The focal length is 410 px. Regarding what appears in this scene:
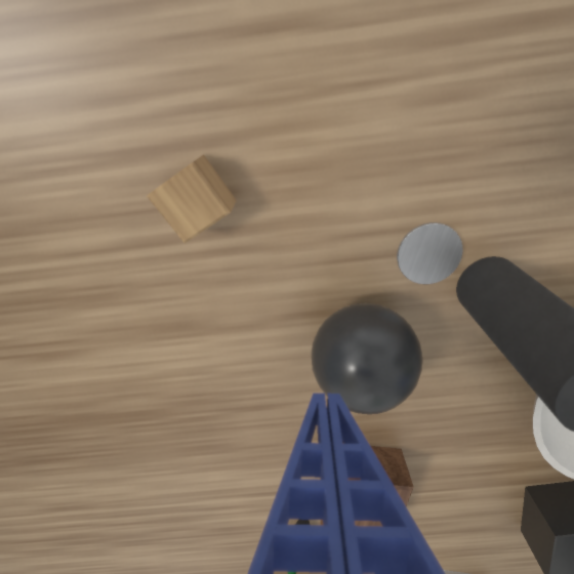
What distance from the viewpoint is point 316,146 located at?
14.9 centimetres

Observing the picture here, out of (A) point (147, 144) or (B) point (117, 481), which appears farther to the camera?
(B) point (117, 481)

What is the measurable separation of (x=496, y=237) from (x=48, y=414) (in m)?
0.220

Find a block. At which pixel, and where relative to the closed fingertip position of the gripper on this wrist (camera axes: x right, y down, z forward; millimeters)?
(550, 526), offset (118, 83, 81)

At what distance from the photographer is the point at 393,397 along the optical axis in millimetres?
144

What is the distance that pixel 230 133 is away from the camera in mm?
147

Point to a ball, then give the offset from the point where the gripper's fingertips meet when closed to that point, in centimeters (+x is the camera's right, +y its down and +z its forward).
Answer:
(367, 358), offset (1.6, -1.0, 2.1)

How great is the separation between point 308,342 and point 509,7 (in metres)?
0.140

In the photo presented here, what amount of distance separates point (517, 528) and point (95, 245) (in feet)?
0.890

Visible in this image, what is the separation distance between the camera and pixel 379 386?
0.141m

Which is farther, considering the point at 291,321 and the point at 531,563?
the point at 531,563

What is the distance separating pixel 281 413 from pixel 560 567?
0.161 metres

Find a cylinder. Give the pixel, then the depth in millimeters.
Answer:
(525, 328), 126 millimeters

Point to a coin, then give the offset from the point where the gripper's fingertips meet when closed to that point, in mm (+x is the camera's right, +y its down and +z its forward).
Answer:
(429, 253), offset (46, -47, 44)

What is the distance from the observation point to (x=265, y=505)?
0.752ft

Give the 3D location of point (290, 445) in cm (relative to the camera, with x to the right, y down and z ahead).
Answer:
(0.2, 8.1, 21.0)

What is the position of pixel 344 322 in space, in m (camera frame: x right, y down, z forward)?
(0.021, 0.013, 0.150)

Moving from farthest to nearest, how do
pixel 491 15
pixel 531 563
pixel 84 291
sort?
pixel 531 563 > pixel 84 291 > pixel 491 15

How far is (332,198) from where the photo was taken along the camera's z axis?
0.157 m

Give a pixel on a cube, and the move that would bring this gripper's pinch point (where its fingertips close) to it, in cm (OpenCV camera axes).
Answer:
(193, 199), offset (-4.2, -6.3, 1.7)

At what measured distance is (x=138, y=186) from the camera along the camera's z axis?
0.155 metres

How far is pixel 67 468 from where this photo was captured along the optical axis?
0.712 feet
